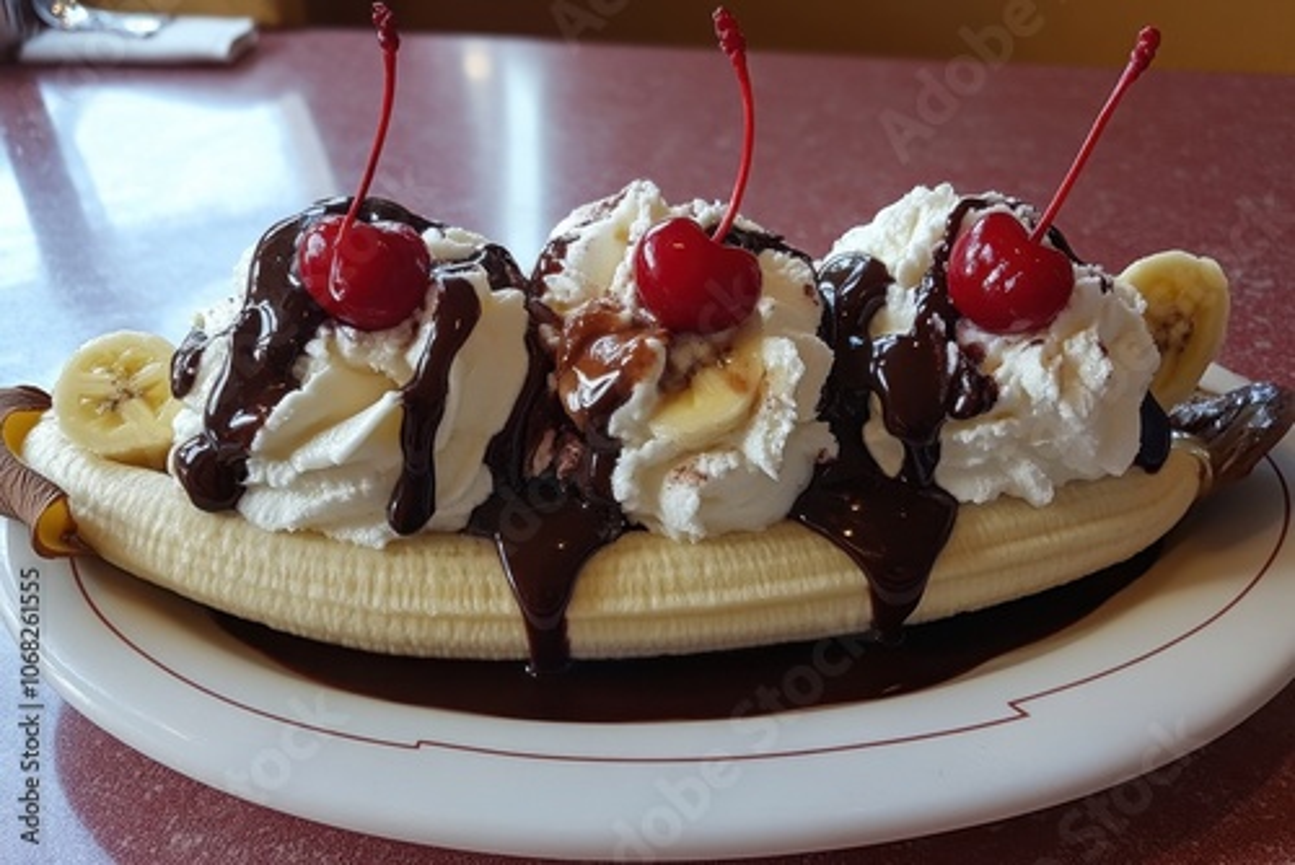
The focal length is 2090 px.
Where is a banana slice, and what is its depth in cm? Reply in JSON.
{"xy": [1182, 317], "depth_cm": 39.9}
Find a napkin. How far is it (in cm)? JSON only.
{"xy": [148, 47], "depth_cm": 71.4}
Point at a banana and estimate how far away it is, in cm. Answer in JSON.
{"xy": [615, 584], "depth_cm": 34.9}
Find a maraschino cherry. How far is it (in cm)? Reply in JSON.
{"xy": [695, 255], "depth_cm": 34.7}
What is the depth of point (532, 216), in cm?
58.8
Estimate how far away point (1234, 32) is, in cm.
82.1
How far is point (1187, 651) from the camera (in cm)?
34.4
